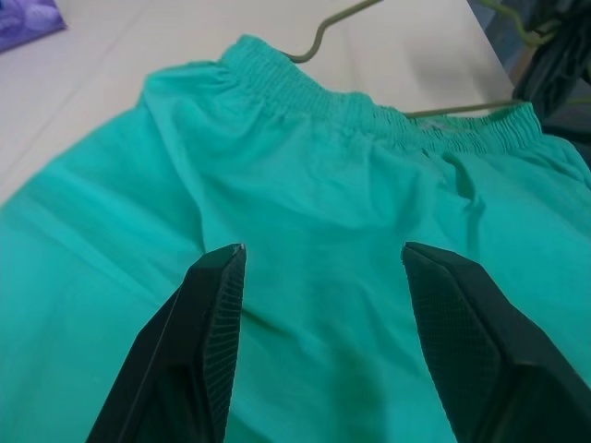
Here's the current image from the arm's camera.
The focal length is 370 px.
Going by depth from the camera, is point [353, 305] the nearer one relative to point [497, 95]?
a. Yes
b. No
a
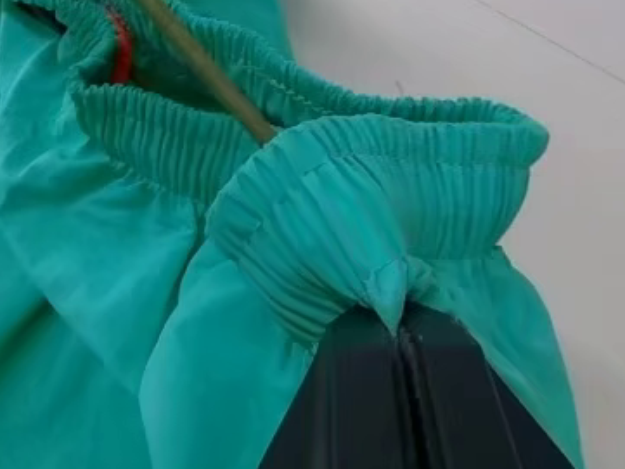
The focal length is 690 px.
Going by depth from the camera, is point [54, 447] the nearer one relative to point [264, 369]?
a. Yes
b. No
b
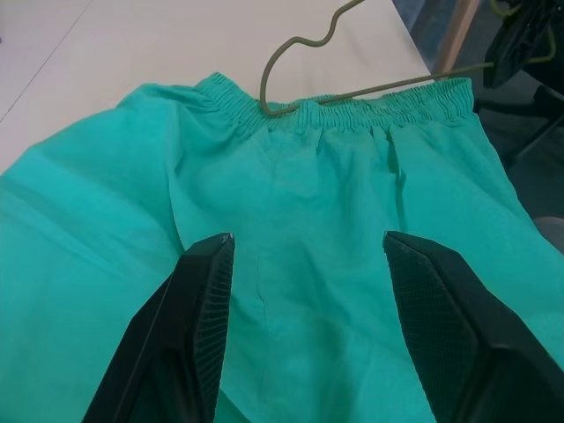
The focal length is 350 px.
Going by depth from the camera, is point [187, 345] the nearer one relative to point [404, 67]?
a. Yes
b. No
a
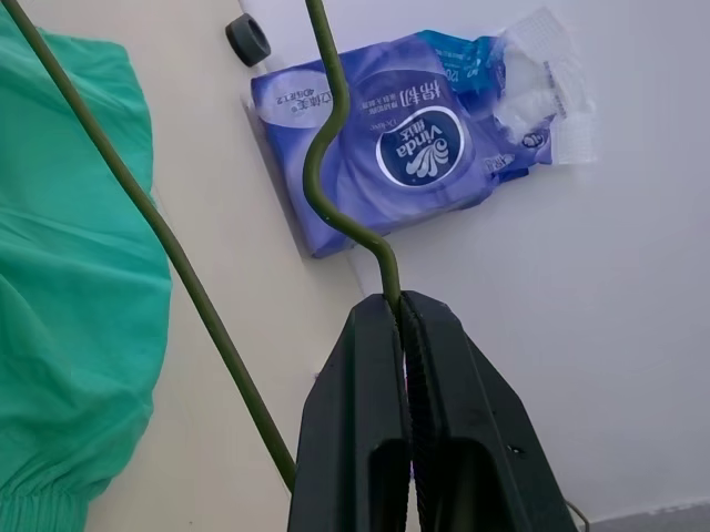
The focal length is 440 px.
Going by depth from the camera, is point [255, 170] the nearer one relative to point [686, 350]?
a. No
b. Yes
b
